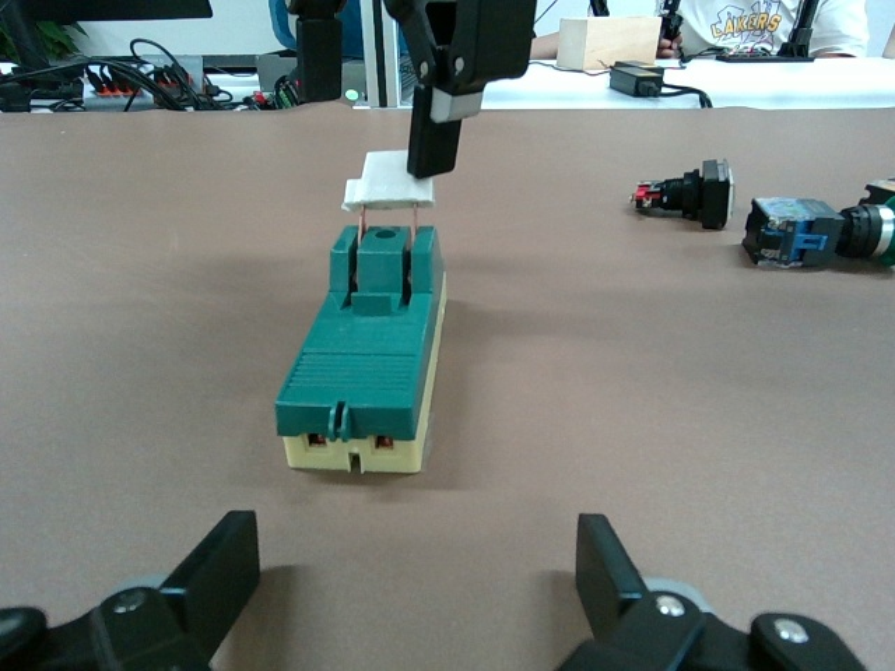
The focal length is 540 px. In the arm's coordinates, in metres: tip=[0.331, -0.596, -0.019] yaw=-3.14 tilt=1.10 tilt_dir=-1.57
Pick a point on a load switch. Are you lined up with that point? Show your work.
Load switch: at (364, 361)
Where the gripper would land, going straight down: (417, 546)
Offset right in the picture ≈ -0.018 m
Offset up in the picture ≈ 0.043 m
Picture right, in the arm's axes = (cos(yaw), sin(yaw)) = (cos(-3.14), sin(-3.14)) = (-1.000, -0.002)
Picture up, in the arm's axes = (-sin(yaw), cos(yaw)) = (0.002, -1.000)
Move = offset right × picture right + offset up × picture up = -0.018 × (-1.000, -0.002) + 0.043 × (0.002, -1.000) = (0.018, -0.043) m
Target = tip + move = (0.331, -0.596) + (0.018, -0.043) = (0.349, -0.639) m
Distance to move = √(0.018² + (-0.043)²) = 0.047 m
Lined up (within 0.02 m)? 0.047 ≥ 0.02, so no
